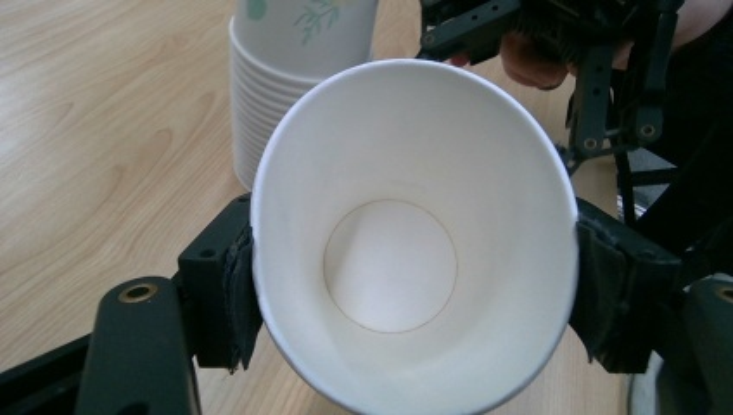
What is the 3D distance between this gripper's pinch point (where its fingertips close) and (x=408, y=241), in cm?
2.0

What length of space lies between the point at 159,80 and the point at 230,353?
28.0cm

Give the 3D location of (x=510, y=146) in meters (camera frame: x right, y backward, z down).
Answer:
(0.036, -0.092, -0.015)

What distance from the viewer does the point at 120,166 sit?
234 mm

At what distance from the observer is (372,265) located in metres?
0.131

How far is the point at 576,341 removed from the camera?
0.799 ft

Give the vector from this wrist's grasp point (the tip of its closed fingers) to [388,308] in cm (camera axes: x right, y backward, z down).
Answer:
(-0.3, -1.4, 2.8)

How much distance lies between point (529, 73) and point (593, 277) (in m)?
0.164

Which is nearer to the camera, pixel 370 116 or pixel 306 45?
pixel 370 116

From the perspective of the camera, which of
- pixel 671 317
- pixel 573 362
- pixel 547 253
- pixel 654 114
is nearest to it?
pixel 671 317

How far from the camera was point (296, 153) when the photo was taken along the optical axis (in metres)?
0.091

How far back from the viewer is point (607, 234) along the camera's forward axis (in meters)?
0.076

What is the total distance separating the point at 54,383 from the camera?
60 mm

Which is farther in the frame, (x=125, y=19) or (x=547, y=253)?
(x=125, y=19)

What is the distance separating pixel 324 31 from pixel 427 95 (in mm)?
84

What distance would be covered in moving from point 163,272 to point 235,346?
15.7 cm

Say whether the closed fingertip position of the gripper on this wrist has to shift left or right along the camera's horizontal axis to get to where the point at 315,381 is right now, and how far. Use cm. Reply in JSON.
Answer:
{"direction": "left", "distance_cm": 2.0}

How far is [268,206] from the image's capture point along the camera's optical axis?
84 millimetres

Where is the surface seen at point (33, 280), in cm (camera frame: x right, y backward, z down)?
(-16.6, -18.6, 3.7)

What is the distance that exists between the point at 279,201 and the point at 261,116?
118mm

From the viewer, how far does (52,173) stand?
0.724ft

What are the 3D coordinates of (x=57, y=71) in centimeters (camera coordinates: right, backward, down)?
(-21.9, -26.5, -9.6)

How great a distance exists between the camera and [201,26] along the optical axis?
1.095 ft

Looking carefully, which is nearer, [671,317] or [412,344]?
[671,317]

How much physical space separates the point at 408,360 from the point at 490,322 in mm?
23

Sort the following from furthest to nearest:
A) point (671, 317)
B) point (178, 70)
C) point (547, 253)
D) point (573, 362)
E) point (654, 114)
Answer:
point (178, 70) > point (573, 362) > point (654, 114) > point (547, 253) > point (671, 317)

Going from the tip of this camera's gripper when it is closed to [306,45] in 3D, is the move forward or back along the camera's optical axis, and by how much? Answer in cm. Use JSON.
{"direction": "forward", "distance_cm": 4.7}
